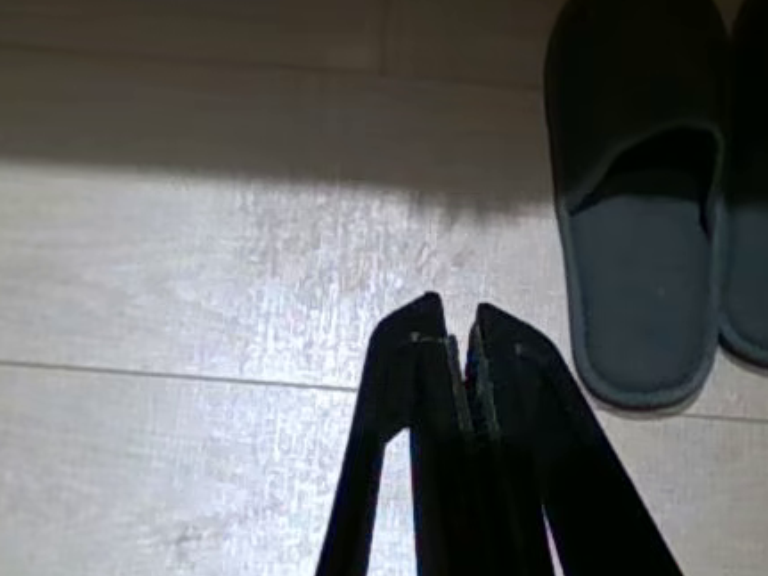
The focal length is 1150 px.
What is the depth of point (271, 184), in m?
0.678
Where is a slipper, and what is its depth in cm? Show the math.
Pixel: (638, 49)
Edges: (555, 186), (718, 186)
Size in pixels = 718 - 555 = 163 px
Real size ≈ 9.1 cm
Depth = focal length * real size / size in pixels = 1150 * 9.1 / 163 = 64.2 cm
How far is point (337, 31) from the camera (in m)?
0.701
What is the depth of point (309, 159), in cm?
68.2
